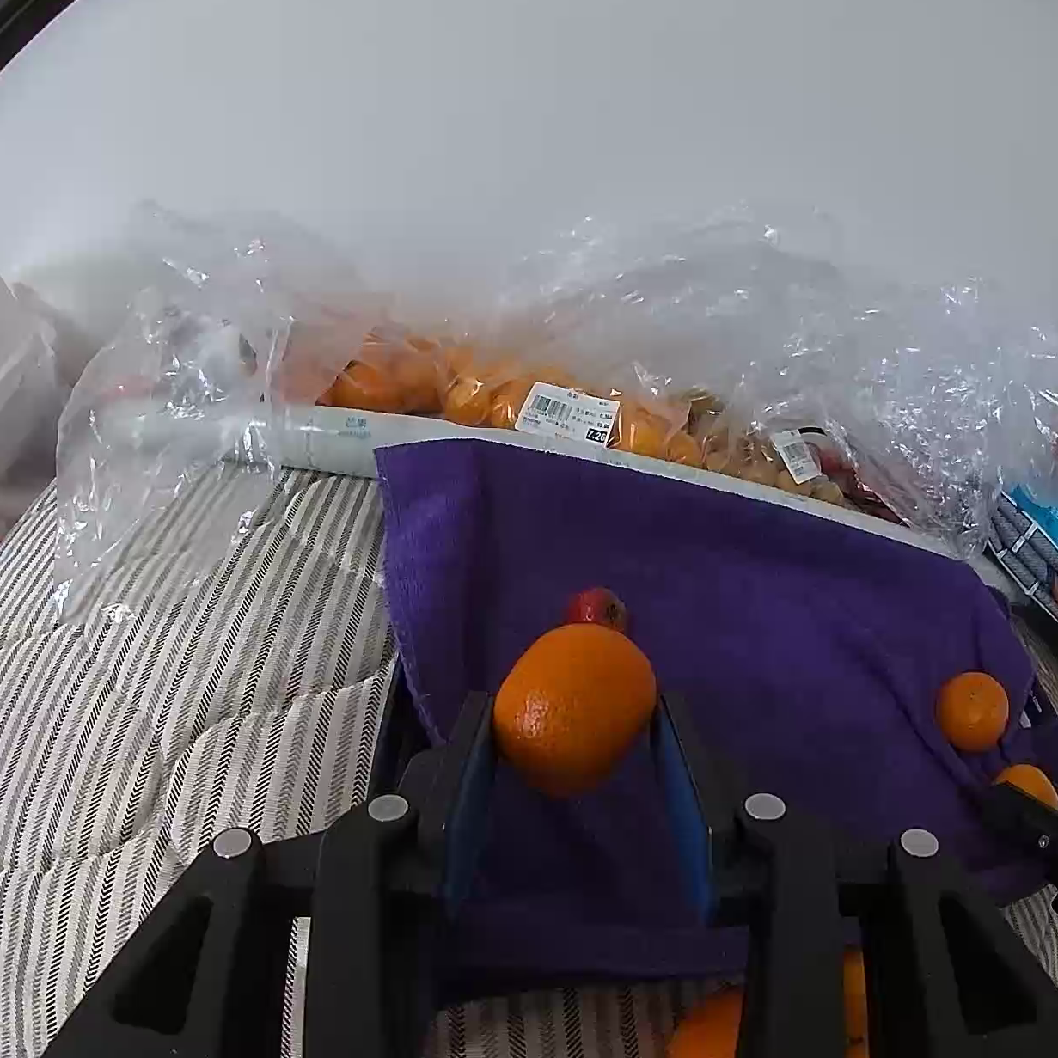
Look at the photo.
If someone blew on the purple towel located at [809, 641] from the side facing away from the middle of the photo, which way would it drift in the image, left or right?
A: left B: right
A
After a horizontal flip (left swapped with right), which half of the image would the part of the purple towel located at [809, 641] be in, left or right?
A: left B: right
A
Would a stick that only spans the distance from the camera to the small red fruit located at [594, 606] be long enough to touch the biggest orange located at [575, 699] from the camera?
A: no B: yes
B
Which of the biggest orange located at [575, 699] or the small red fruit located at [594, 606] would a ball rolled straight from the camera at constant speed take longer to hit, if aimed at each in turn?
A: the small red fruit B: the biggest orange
A
